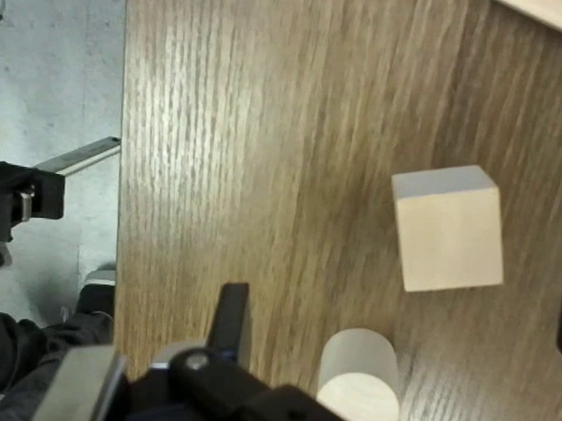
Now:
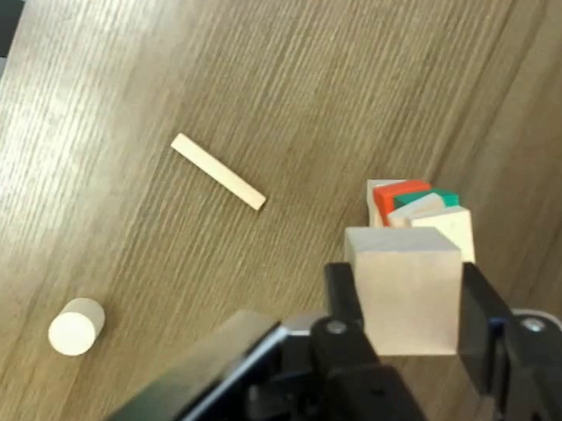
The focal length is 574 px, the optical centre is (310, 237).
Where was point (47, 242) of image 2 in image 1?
[273, 243]
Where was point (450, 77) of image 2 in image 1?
out of view
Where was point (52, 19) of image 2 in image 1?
out of view
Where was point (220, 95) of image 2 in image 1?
out of view
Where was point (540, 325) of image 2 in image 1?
on the gripper
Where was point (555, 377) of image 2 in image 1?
on the gripper
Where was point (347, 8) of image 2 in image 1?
out of view
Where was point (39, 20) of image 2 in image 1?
out of view
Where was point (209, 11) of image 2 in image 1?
out of view
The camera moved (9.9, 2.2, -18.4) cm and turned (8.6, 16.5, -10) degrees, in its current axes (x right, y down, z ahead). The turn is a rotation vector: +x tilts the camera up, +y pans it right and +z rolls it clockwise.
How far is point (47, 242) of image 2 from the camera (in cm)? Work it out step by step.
Match in image 1: (273, 243)
Lens distortion: small
Corrected for the turn = (273, 243) rotated by (-8.6, -16.5, 10) degrees = (89, 311)
Parallax in y = 311 - 242 = 69 px
Pixels from centre = 311 - 237 = 74 px
Depth = (focal length * move down - pixels from centre * move ahead) / parallax = (574 * 2.2 - 74 * (-18.4)) / 69 = (1262.8 - (-1361.6)) / 69 = 2624.4 / 69 = 38.0 cm
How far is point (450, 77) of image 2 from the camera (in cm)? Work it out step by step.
Match in image 1: out of view, so can't triangulate
Estimated depth ≈ 38.7 cm
